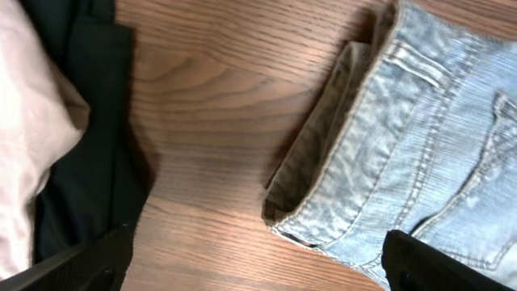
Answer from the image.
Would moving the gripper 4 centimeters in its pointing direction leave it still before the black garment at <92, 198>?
yes

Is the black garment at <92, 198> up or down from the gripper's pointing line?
It's down in the gripper's frame.

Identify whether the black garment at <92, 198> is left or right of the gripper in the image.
Going by the photo, left.

